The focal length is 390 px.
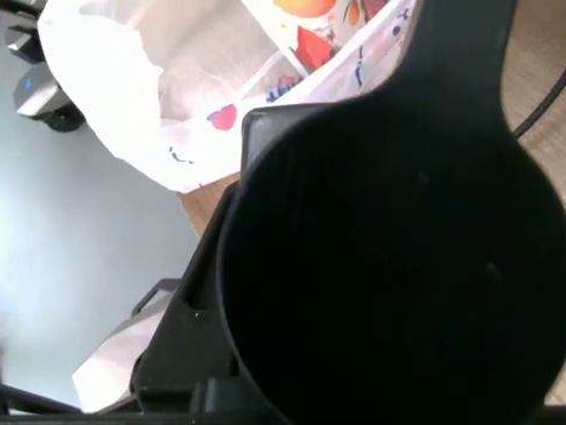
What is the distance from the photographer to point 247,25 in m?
0.36

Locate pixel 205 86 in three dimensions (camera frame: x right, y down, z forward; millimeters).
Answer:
(-74, -121, 366)

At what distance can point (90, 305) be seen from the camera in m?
1.43

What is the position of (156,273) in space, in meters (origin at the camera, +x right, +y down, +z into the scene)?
(-0.425, 0.204, 1.285)

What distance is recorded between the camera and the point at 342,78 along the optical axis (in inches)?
8.97

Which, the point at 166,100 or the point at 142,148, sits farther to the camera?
the point at 166,100

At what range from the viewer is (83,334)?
4.648 ft

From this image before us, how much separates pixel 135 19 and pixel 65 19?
60 millimetres

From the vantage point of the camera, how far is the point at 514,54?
247 mm

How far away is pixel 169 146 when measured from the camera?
27.6 cm

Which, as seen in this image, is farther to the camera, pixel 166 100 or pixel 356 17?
pixel 166 100

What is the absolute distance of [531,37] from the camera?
24.3cm

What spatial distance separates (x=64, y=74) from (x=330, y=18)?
225mm

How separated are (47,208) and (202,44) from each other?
1.65m

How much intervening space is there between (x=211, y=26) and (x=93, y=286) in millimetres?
1327

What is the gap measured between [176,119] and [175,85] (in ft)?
0.13

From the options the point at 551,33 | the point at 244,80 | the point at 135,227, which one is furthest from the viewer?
the point at 135,227

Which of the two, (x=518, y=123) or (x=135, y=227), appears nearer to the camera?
(x=518, y=123)

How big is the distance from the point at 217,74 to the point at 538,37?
0.26m

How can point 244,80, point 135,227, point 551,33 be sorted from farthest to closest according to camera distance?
point 135,227 > point 244,80 > point 551,33

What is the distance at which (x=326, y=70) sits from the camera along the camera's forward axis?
21.7 centimetres

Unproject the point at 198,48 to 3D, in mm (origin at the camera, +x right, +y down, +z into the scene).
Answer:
(-83, -161, 375)

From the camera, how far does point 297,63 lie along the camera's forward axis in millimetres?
279
